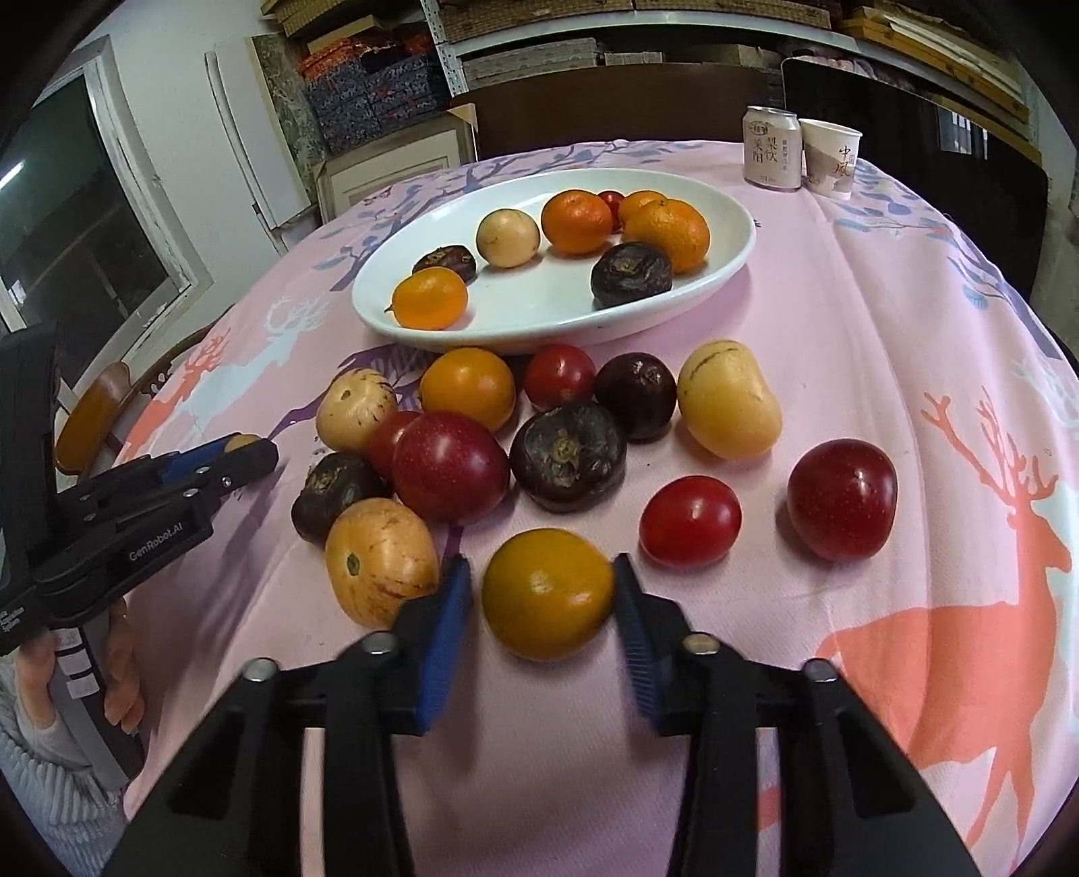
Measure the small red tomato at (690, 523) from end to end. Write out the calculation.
True span ≈ 2.7 cm
Opposite edges: (690, 475), (690, 568)
Span in pixels = 568 - 475 = 93 px
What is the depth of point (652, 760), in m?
0.090
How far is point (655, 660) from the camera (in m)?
0.074
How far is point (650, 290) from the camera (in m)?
0.177
